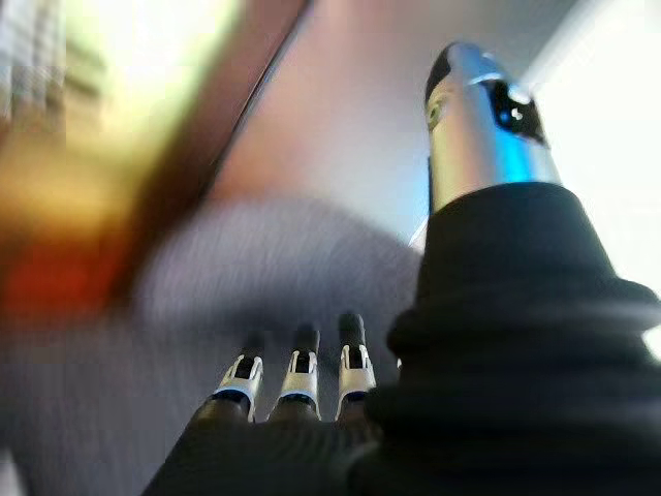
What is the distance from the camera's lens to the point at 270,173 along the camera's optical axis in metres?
1.07

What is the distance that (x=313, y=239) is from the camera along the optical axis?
31.33 inches

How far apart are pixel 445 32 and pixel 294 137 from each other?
0.55m

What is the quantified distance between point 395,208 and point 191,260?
620 millimetres

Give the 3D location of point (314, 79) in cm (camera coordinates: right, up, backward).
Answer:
(-4.3, 56.8, -102.8)

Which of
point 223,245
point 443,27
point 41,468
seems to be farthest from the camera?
point 443,27

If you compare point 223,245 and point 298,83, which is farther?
point 298,83

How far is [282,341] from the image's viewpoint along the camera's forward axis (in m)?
0.79

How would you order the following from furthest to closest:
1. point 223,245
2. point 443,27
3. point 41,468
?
point 443,27 → point 223,245 → point 41,468

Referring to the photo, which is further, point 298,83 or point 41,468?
point 298,83

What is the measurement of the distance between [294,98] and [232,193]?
383mm

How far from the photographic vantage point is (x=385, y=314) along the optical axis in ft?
2.55

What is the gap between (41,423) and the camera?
0.36 metres

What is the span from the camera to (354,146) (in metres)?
1.00

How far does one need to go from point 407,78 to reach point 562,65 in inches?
21.13

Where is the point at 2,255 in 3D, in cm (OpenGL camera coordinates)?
(-74.0, -0.6, -70.8)

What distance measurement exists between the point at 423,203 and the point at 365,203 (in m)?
0.18

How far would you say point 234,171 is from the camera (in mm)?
1106

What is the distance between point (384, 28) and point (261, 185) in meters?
0.62

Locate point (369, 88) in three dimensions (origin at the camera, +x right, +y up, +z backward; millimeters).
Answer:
(130, 517, -988)

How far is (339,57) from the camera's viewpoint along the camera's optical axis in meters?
1.01

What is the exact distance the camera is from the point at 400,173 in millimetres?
965
